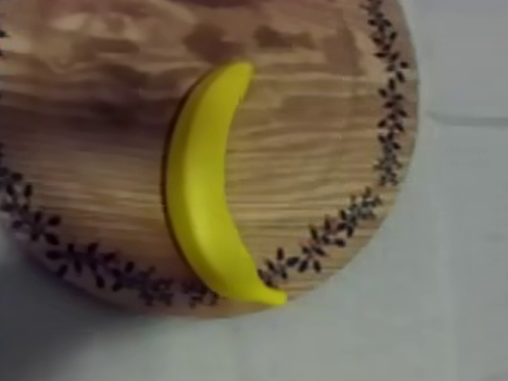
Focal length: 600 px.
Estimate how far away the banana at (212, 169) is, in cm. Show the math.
Real size: about 12.6 cm
Endpoints: (199, 78), (232, 300)
Apparent size = sqrt((232 - 199)^2 + (300 - 78)^2) = 224 px
Depth = focal length * real size / apparent size = 600 * 12.6 / 224 = 33.8 cm
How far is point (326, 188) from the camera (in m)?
0.376
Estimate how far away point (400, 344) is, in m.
0.424
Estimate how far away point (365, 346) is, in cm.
41.1
